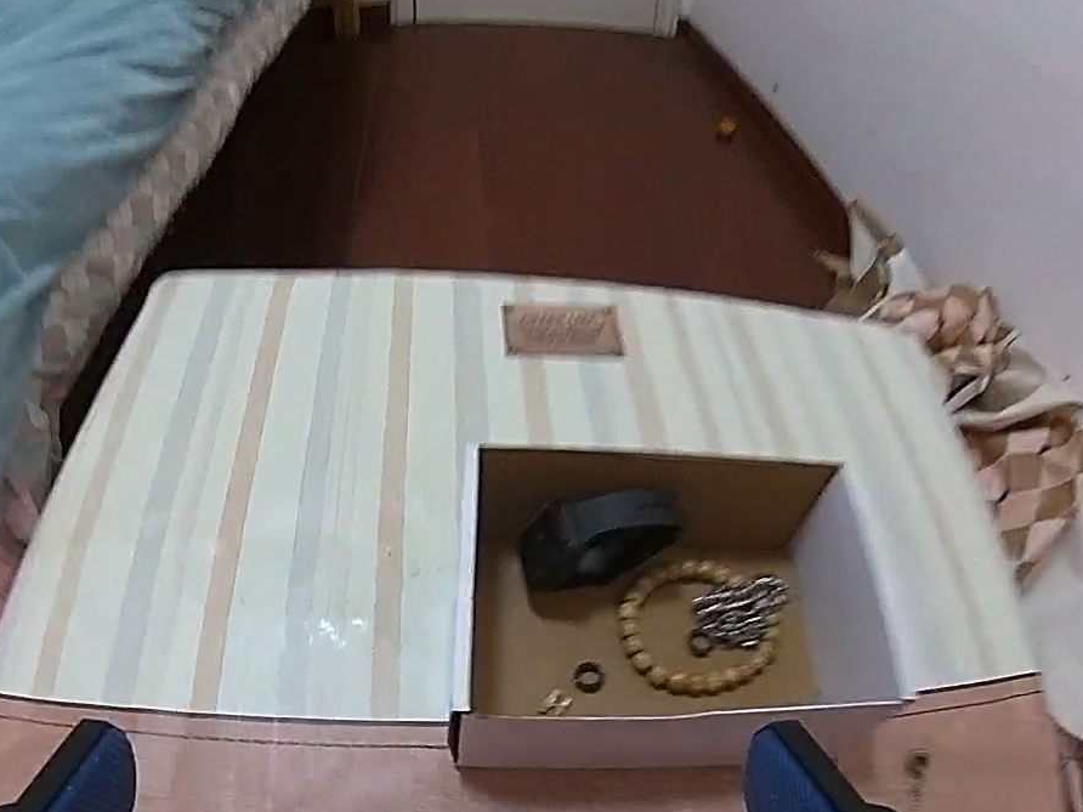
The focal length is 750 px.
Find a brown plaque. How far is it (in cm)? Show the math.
Position in the image: (534, 328)
Endpoints: (505, 330), (619, 330)
Size in pixels = 619 - 505 = 114 px
Actual size: about 7.5 cm
Depth = focal length * actual size / size in pixels = 750 * 7.5 / 114 = 49.3 cm
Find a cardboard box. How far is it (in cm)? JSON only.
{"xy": [757, 514], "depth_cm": 33.9}
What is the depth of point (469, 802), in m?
0.295
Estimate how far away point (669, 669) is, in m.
0.324
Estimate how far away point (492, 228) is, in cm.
129.9
